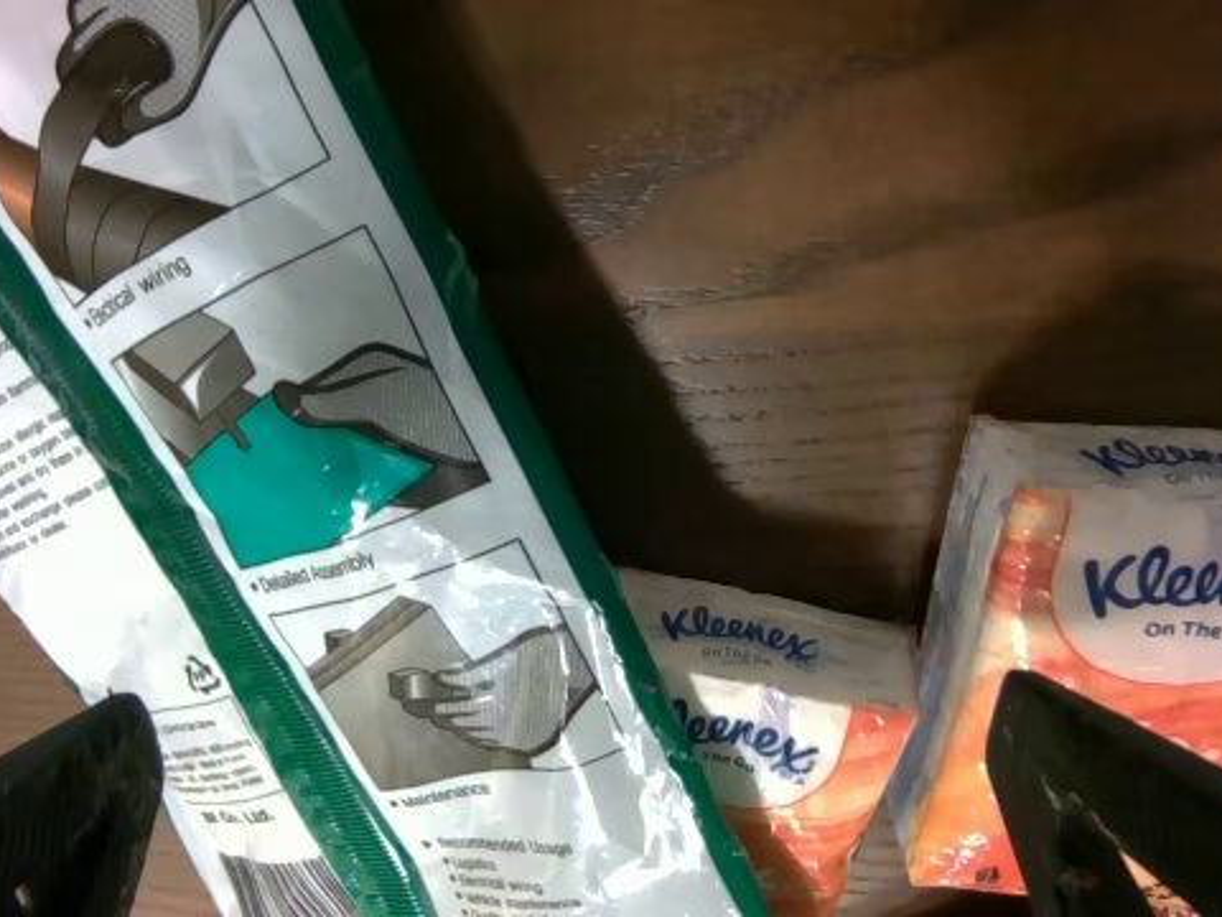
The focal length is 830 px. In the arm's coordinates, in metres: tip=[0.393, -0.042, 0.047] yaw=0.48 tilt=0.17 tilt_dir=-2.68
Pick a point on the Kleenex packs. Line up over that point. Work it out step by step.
Kleenex packs: at (1174, 587)
Where the gripper would land: (589, 616)
Gap right in the image ≈ 0.074 m
Gap up in the image ≈ 0.013 m
Image right, in the arm's axes = (cos(yaw), sin(yaw)) = (cos(0.48), sin(0.48)) = (0.887, 0.462)
Image up, in the arm's axes = (-sin(yaw), cos(yaw)) = (-0.462, 0.887)
Move = gap right · image right + gap up · image up = 0.074 · (0.887, 0.462) + 0.013 · (-0.462, 0.887) = (0.060, 0.046) m
New position = tip + move = (0.393, -0.042) + (0.060, 0.046) = (0.453, 0.004) m
Distance to move = √(0.060² + 0.046²) = 0.076 m
Already lined up (within 0.02 m)? 0.076 ≥ 0.02, so no
